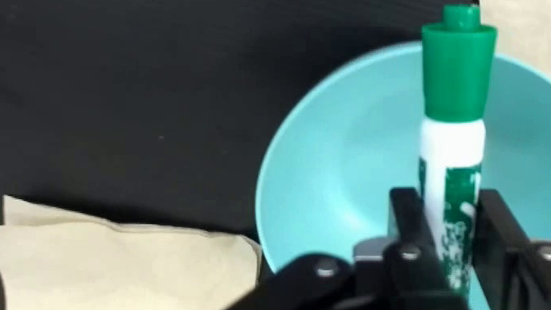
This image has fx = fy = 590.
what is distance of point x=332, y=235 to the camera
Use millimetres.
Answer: 343 mm
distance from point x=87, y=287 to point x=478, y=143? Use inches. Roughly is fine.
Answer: 12 in
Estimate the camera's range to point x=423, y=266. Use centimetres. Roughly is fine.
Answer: 12 cm
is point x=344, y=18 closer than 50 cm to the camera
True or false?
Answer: True
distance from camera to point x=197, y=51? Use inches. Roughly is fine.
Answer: 13 in
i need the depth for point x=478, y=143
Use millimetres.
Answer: 141 mm
